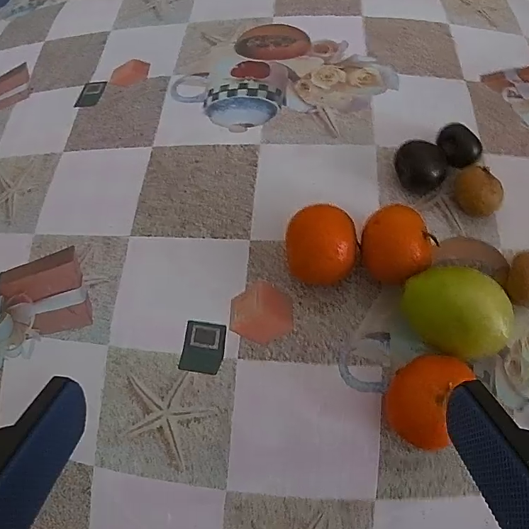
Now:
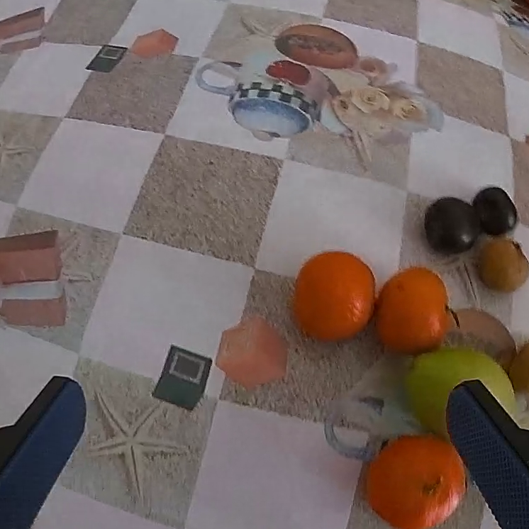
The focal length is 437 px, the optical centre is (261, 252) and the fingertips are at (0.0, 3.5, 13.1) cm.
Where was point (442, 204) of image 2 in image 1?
[407, 148]
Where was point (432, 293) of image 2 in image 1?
[408, 222]
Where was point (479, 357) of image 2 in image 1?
[470, 272]
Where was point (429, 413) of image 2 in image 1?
[433, 332]
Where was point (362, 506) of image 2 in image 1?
[390, 437]
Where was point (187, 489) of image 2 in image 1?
[223, 449]
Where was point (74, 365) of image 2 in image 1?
[105, 356]
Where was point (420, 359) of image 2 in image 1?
[410, 282]
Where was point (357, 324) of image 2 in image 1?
[344, 262]
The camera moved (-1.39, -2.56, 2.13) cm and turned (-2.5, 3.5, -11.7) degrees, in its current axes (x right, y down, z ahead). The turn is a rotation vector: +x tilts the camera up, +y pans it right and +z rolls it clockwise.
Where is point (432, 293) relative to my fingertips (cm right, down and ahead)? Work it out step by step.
Match in image 1: (408, 222)
Lens distortion: small
Corrected for the turn = (408, 222) rotated by (2.5, -3.5, 11.7) degrees = (384, 231)
Parallax in y = 231 - 293 = -62 px
Pixels from centre = 231 - 252 = -21 px
Depth = (focal length * move down - pixels from centre * move ahead) / parallax = (437 * (-2.56) - (-21) * 2.13) / (-62) = (-1118.72 - (-44.73)) / (-62) = -1073.99 / (-62) = 17.3 cm
Right of the camera ≈ 7.2 cm
Down from the camera ≈ 1.7 cm
From the fingertips = (right, down, depth) - fingertips = (7.2, 1.7, 17.3) - (0.0, 3.5, 13.1) = (7.2, -1.8, 4.2) cm
Between the fingers? no
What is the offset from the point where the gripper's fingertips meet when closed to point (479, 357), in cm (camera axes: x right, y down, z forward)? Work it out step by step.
Match in image 1: (470, 272)
Lens distortion: too large to triangulate
Depth by eye ≈ 15.5 cm
Right of the camera ≈ 8.7 cm
Down from the camera ≈ 4.1 cm
From the fingertips = (right, down, depth) - fingertips = (8.7, 4.1, 15.5) - (0.0, 3.5, 13.1) = (8.7, 0.6, 2.4) cm
Between the fingers? no
